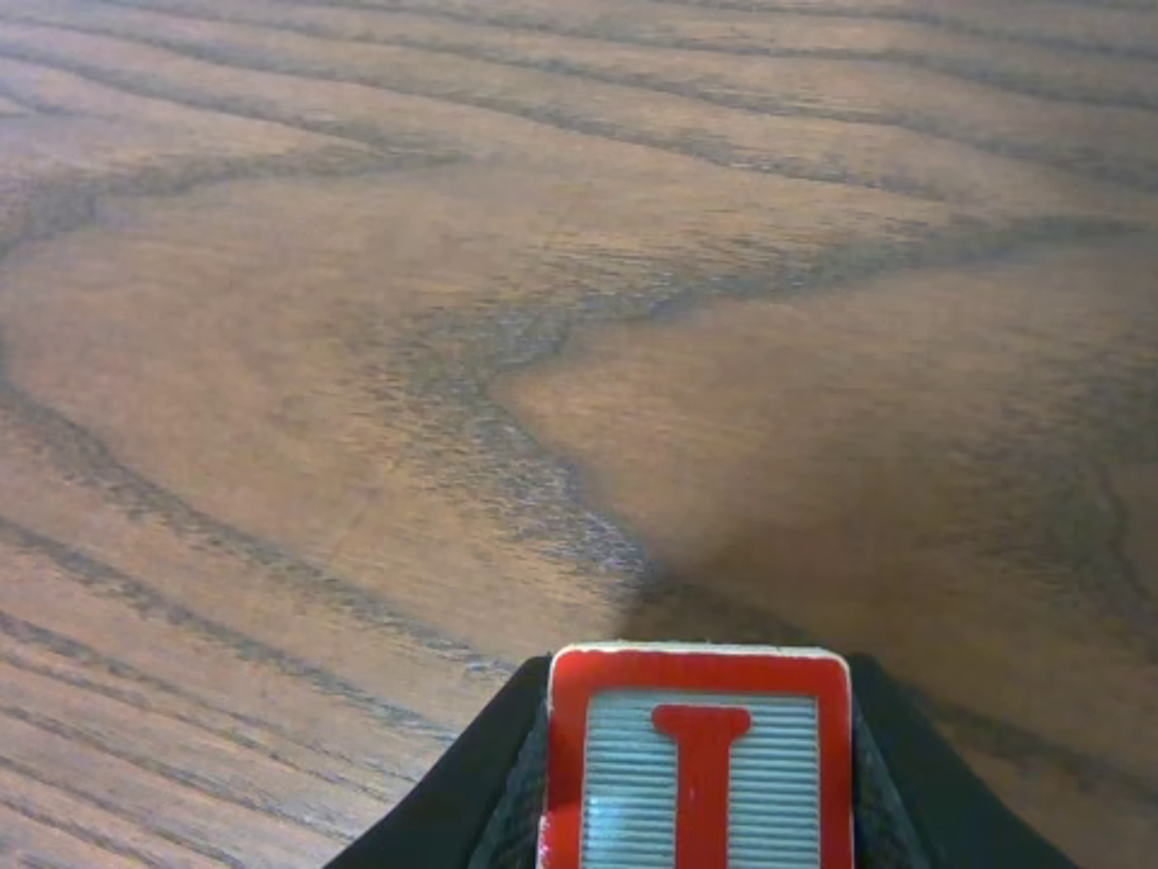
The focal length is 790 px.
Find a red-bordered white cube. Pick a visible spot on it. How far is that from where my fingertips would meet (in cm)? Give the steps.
Where the fingertips would meet: at (683, 719), depth ≈ 9.5 cm
Red-bordered white cube: at (700, 732), depth ≈ 7.5 cm
Ahead = object depth − fingertip depth = 7.5 − 9.5 = -2.0 cm
Right of the fingertips ≈ 0.2 cm
Down from the fingertips ≈ -0.6 cm
Straight-line distance = √(ahead² + right² + down²) = √((-2.0)² + 0.2² + (-0.6)²) = 2.1 cm
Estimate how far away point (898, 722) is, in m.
0.074
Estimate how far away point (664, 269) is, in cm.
12.5
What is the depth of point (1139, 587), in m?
0.101
